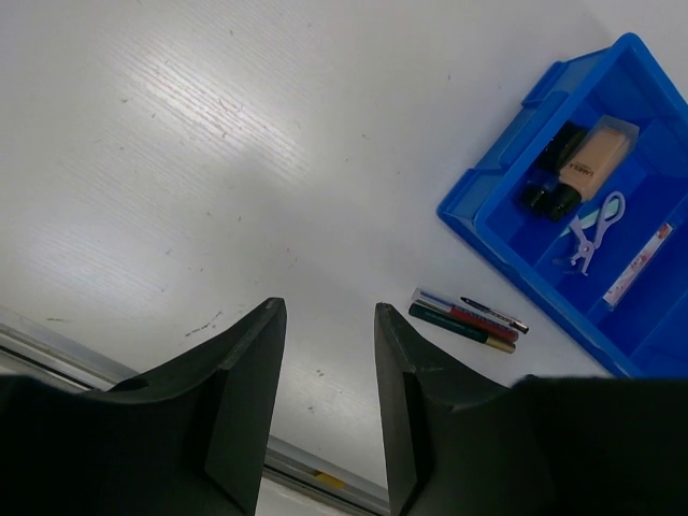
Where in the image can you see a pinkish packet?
(643,261)

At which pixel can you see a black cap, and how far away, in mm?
(564, 201), 366 mm

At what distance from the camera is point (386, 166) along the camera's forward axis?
39.3cm

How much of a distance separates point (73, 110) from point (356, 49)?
235mm

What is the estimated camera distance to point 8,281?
34.8cm

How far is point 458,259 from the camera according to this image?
0.43 metres

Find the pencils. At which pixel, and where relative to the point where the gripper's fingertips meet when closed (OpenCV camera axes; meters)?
(468,319), offset (0.135, 0.044, 0.290)

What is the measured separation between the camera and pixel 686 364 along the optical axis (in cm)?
46.6

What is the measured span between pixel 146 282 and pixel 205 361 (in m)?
0.32

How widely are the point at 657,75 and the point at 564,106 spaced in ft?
0.28

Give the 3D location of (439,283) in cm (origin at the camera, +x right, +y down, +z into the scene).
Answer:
(9.7, 2.2, 43.4)

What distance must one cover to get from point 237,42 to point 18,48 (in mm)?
160

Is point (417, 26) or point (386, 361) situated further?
point (417, 26)

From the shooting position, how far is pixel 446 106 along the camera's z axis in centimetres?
39.2

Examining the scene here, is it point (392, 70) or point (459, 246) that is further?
point (459, 246)

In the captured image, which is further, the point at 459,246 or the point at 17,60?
the point at 459,246

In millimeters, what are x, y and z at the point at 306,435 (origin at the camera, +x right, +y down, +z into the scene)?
(-39, 183, 443)

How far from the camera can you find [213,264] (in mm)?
380

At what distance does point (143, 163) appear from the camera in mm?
349

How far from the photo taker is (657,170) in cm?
43.4
